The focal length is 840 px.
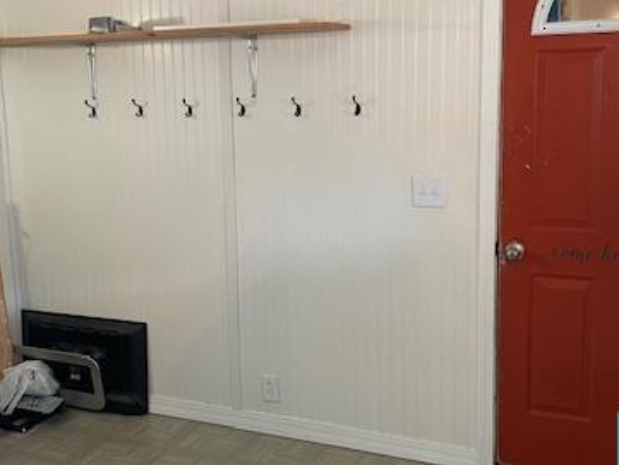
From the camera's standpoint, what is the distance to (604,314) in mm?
3188

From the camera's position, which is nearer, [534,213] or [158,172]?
[534,213]

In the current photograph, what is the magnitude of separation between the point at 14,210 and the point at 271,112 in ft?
4.97

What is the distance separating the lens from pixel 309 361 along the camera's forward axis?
3667 millimetres

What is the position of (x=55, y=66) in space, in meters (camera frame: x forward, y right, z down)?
(3.89, -1.20, -0.79)

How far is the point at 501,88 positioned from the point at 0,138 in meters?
2.40

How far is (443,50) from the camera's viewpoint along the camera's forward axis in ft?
10.5

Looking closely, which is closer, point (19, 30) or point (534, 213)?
point (534, 213)

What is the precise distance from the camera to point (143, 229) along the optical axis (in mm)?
3884

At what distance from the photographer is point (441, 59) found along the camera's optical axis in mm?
3210

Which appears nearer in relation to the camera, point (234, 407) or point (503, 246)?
point (503, 246)

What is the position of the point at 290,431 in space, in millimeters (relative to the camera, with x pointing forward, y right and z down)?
(3763, -86, 884)

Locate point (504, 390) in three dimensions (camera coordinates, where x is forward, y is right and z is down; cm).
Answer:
(338, 76, 62)

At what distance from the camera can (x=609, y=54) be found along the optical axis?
9.83ft

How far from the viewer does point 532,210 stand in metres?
3.20

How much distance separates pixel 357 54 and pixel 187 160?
3.00 feet

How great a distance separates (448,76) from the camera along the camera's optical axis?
3.21 metres

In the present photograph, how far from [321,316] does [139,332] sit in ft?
3.06

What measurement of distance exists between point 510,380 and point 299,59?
5.01ft

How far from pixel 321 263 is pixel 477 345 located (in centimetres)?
71

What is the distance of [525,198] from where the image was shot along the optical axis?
320 cm
